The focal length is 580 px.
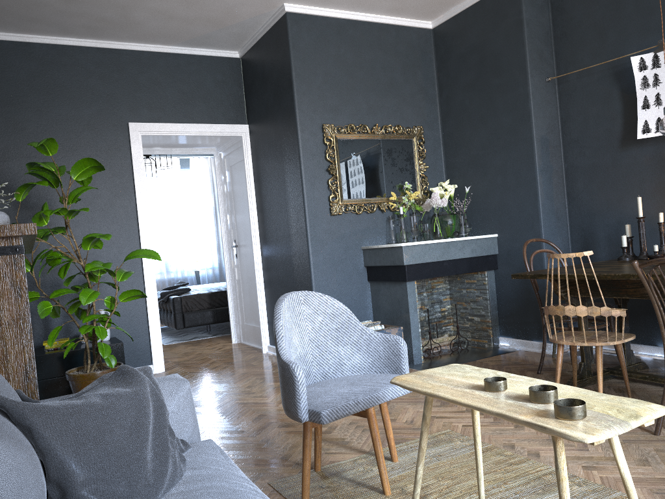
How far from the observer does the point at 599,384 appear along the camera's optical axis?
296 centimetres

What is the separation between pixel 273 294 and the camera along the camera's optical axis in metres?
5.53

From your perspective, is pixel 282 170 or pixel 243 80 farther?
pixel 243 80

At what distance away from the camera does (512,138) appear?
468 centimetres

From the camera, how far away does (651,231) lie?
13.2 feet

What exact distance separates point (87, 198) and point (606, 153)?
167 inches

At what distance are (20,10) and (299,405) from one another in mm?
3991

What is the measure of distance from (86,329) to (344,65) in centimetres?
298

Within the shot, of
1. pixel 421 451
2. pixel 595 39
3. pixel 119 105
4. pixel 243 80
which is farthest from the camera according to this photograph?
pixel 243 80

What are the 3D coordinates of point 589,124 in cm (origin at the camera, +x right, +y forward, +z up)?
(196, 439, 102)

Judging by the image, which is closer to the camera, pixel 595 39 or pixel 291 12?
pixel 595 39

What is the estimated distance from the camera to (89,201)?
198 inches

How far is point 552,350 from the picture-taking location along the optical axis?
437 cm

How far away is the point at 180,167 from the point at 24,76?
17.6 ft

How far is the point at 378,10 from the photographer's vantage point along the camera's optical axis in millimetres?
4993

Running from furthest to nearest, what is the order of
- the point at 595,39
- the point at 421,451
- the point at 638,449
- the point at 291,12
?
the point at 291,12 > the point at 595,39 > the point at 638,449 > the point at 421,451

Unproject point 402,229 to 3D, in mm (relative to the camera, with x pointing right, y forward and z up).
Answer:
(608, 4972, 256)

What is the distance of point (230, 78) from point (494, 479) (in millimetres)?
4585

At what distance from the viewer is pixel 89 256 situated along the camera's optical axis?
5.03 meters

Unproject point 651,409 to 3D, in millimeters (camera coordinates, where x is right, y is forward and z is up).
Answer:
(752, 1360, -356)

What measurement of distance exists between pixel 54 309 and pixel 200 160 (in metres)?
6.27

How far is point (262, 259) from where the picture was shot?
5.72m
